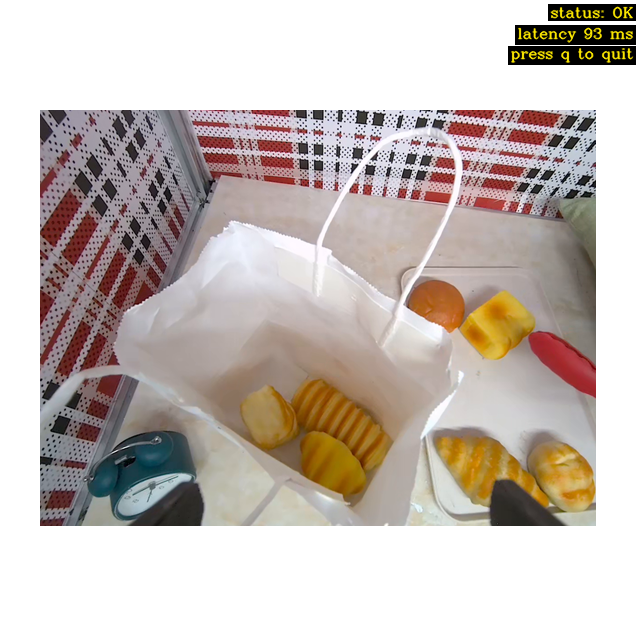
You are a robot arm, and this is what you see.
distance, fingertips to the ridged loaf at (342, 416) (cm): 31.9
